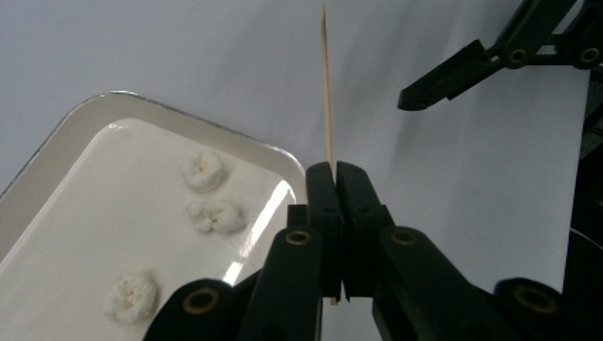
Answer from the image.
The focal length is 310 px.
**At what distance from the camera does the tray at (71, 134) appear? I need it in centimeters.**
I'd say 17.7 cm.

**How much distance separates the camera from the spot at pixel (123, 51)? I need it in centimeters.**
21.4 cm.

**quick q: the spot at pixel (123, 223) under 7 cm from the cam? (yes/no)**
no

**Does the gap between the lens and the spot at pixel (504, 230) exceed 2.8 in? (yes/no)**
yes

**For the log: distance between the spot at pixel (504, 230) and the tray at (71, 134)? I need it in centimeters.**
I get 24.5 cm.

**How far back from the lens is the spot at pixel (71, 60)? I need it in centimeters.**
Estimated at 21.3 cm.

